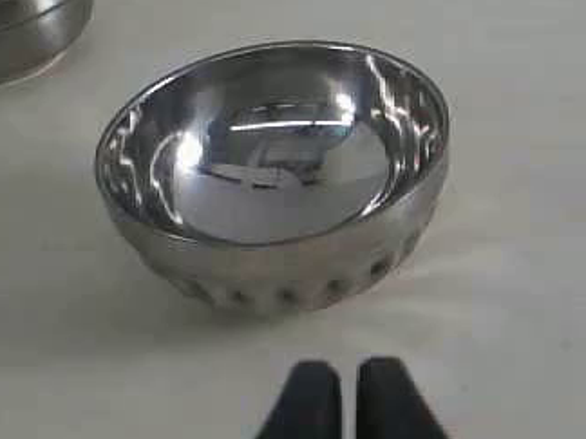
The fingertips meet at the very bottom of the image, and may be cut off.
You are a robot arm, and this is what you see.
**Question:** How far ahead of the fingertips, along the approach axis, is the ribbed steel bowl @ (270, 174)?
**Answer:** ~24.2cm

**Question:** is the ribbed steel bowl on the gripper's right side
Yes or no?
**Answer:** No

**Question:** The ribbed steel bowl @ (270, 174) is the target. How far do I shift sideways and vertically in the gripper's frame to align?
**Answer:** Left by 3.1cm and down by 5.1cm

